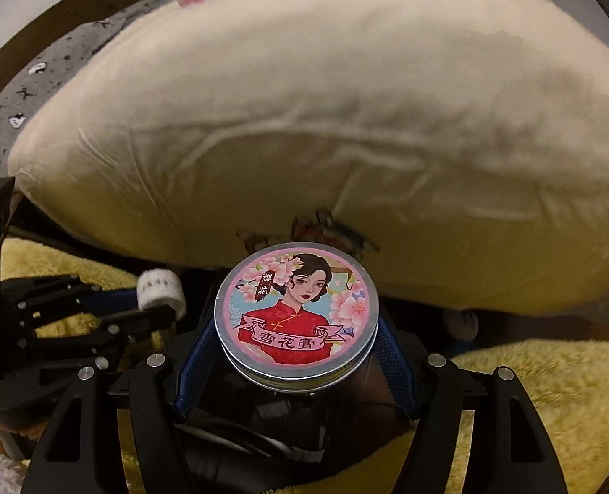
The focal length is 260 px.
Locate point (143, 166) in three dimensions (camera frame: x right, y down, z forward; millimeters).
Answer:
(-102, -52, 136)

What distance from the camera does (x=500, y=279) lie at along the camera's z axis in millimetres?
143

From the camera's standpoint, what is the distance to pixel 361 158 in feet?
0.33

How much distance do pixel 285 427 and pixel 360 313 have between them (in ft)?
0.97

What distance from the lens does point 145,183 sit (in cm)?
15.0

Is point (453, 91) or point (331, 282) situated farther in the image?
point (331, 282)

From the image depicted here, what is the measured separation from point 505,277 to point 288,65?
181 mm

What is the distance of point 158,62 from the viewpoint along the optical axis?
9.7 centimetres

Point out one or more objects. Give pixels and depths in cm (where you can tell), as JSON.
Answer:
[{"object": "round metal tin", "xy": [296, 313], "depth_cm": 9.5}, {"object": "grey patterned cloth", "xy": [43, 82]}]

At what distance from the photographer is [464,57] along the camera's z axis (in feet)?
0.20

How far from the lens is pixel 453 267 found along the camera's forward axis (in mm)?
149

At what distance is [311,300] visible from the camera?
9.9 cm

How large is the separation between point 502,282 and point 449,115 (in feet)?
0.44

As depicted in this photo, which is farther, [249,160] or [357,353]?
[249,160]

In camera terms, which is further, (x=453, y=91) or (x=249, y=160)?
(x=249, y=160)

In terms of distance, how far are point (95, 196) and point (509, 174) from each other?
0.987 feet

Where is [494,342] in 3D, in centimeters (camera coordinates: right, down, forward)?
(32.2, 16.1, 32.9)

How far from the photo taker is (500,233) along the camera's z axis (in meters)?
0.10
